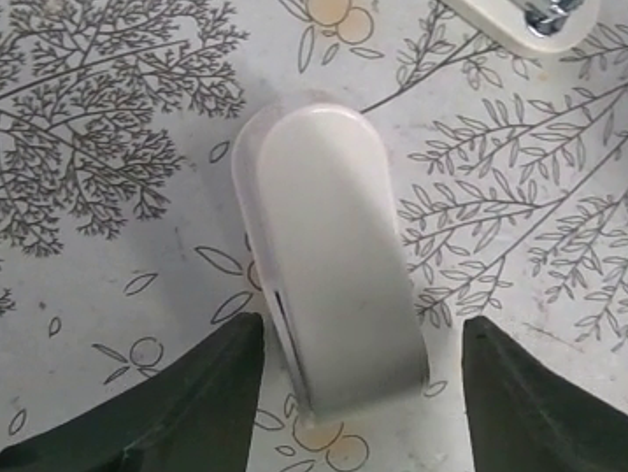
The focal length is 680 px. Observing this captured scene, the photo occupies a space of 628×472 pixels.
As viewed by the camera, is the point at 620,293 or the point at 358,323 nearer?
the point at 358,323

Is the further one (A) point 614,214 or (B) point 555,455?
(A) point 614,214

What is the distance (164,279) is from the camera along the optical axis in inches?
5.92

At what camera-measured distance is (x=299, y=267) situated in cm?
12.6

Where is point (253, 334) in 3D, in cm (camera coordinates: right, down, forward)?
(-1.2, 2.0, 14.0)

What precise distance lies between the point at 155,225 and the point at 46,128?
29 mm

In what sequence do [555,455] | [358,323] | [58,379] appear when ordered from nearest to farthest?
1. [555,455]
2. [358,323]
3. [58,379]

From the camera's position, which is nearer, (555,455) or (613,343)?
(555,455)

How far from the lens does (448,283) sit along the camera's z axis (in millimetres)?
158

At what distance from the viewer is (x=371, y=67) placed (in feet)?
0.506

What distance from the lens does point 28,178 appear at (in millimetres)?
146

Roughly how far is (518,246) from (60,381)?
0.351 ft

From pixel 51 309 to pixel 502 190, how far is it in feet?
0.340

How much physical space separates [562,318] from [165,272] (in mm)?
94

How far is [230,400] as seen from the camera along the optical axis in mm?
120

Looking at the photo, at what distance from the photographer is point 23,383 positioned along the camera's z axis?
0.148 metres

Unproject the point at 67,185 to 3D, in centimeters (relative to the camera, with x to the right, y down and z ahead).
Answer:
(-5.1, -1.1, 14.7)

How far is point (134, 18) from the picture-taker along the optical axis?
0.485 feet

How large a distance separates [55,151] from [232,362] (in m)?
0.061

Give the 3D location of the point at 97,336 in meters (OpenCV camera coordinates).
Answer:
(-0.046, 0.021, 0.149)

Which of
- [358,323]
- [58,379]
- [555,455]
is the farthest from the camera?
[58,379]

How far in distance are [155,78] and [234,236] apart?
0.037m

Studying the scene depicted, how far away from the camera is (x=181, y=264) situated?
0.494ft
